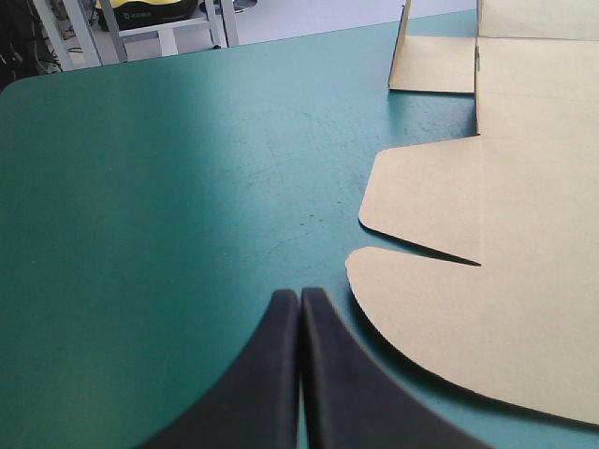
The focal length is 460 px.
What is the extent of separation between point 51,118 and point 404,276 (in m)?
0.492

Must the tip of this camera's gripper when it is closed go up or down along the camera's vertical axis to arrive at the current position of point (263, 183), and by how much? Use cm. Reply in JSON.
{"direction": "up", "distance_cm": 4.9}

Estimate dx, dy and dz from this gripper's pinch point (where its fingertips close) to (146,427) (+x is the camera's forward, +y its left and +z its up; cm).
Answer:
(15.7, 9.0, -10.3)

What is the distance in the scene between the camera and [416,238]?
1.244ft

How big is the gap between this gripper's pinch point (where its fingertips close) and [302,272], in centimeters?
24.3

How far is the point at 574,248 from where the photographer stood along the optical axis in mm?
358

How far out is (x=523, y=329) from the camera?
0.307 m

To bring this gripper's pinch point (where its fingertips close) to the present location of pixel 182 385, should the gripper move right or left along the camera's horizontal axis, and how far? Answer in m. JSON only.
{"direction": "left", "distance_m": 0.074}

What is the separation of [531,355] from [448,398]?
0.204 ft

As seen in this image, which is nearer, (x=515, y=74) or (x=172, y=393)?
(x=172, y=393)

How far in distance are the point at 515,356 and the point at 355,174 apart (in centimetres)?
21.9

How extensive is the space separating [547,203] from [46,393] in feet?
1.333

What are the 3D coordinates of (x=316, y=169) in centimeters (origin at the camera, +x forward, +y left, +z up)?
(46.6, -2.1, 3.2)

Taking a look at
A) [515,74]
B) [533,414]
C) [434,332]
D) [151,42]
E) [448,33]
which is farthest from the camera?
[151,42]

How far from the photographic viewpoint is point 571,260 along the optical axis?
0.349m

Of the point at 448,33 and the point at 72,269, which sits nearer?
the point at 72,269

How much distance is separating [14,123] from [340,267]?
0.478 m

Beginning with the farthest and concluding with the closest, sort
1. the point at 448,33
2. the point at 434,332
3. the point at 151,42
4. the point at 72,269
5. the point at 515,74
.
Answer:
the point at 151,42 → the point at 448,33 → the point at 515,74 → the point at 72,269 → the point at 434,332

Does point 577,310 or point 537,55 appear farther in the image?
point 537,55

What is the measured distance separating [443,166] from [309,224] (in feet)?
0.492

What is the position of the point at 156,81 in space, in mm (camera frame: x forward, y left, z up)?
(658, 197, 170)

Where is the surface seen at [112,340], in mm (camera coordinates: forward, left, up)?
(327, 128, -97)

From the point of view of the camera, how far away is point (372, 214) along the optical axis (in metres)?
0.406

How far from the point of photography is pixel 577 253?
1.160 feet

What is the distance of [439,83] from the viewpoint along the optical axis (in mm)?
584

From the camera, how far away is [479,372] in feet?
0.941

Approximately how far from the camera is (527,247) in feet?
1.190
